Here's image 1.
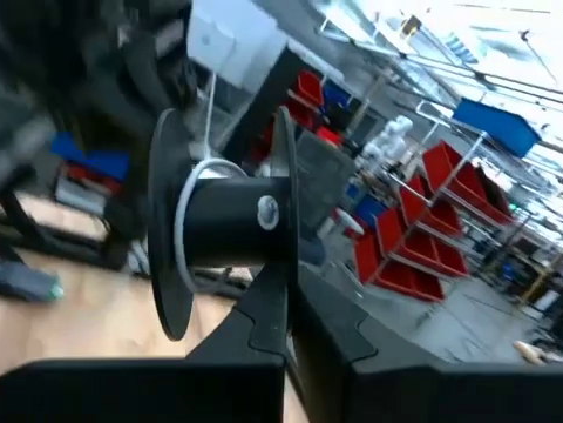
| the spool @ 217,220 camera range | 0.11 m. |
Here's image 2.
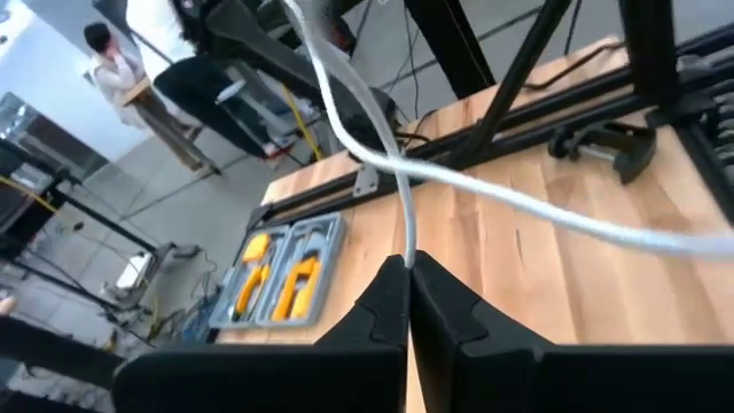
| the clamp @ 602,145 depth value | 0.44 m. |
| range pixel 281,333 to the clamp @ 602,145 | 0.51 m. |
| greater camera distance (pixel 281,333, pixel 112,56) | Pixel 112,56. |
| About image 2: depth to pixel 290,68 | 0.52 m. |
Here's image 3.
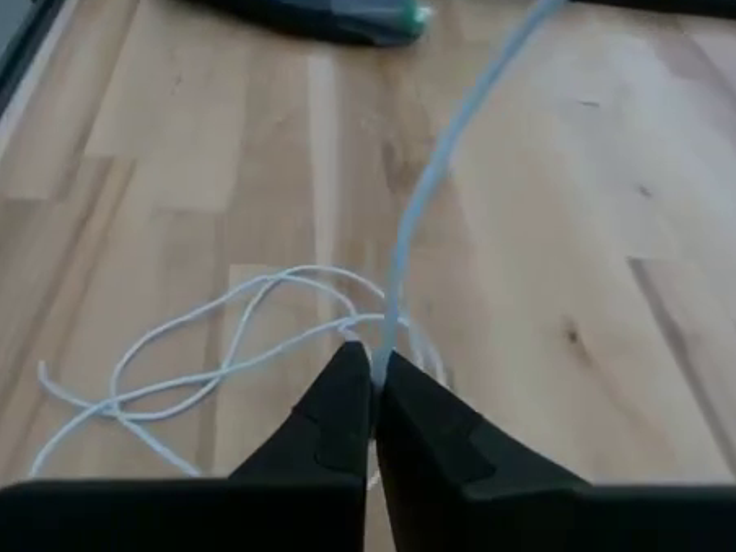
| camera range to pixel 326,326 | 0.25 m. |
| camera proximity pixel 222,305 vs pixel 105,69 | Pixel 222,305. |
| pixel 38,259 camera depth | 0.24 m. |
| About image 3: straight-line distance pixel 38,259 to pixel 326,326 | 0.14 m. |
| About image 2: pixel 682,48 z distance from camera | 0.44 m. |
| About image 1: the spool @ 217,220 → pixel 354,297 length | 3.38 m. |
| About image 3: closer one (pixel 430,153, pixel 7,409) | Pixel 7,409. |
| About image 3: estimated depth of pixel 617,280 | 0.30 m. |
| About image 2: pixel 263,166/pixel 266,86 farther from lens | Pixel 263,166. |
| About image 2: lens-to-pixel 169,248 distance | 2.89 m. |
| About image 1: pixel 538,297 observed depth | 4.81 m. |
